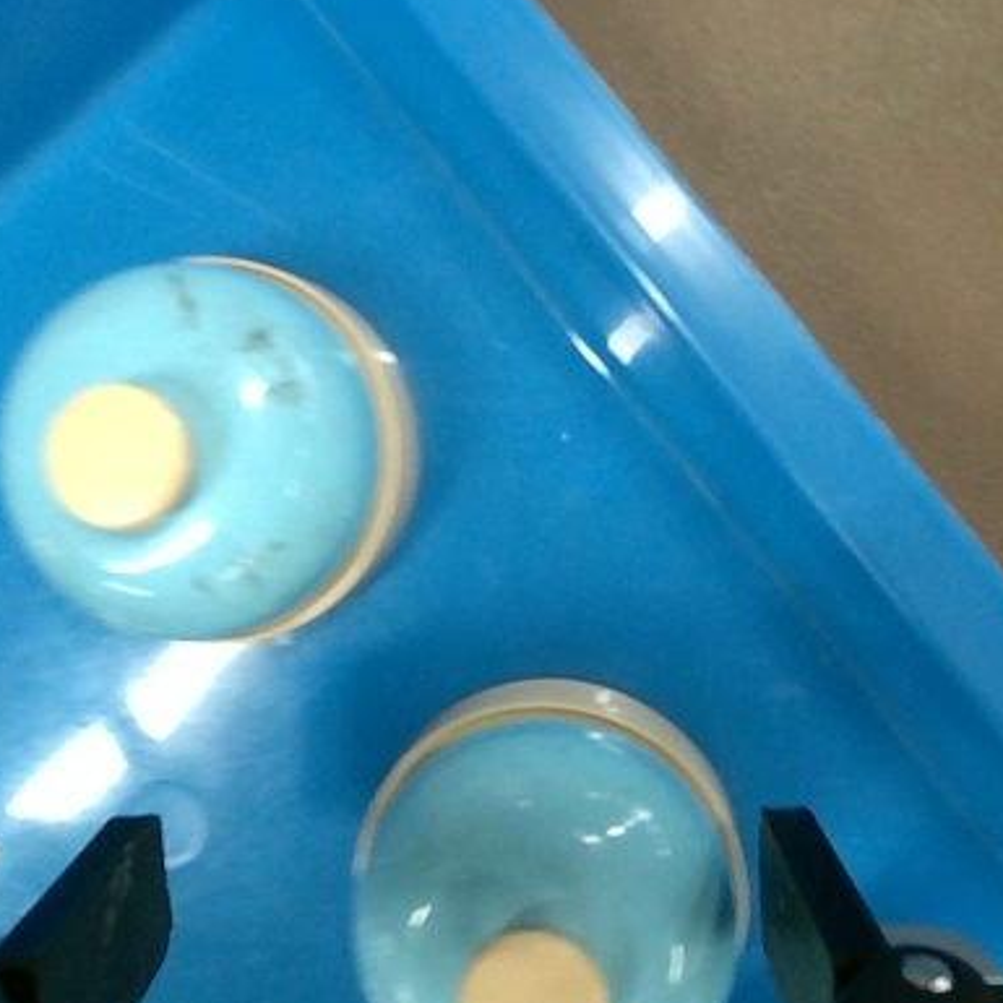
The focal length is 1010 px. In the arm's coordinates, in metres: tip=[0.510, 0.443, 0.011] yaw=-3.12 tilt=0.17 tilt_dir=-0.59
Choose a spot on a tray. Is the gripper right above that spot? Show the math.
Tray: pixel (134, 48)
Spot straight below the gripper: (462, 829)
Offset right in the picture ≈ -0.058 m
Offset up in the picture ≈ 0.132 m
Picture right, in the arm's axes = (cos(yaw), sin(yaw)) = (cos(-3.12), sin(-3.12)) = (-1.000, -0.022)
Picture up, in the arm's axes = (-sin(yaw), cos(yaw)) = (0.022, -1.000)
Move = offset right × picture right + offset up × picture up = -0.058 × (-1.000, -0.022) + 0.132 × (0.022, -1.000) = (0.061, -0.131) m
Target = tip + move = (0.510, 0.443) + (0.061, -0.131) = (0.571, 0.312) m
Length of the move = √(0.061² + (-0.131)²) = 0.145 m
Lined up (within 0.02 m)? 0.145 ≥ 0.02, so no
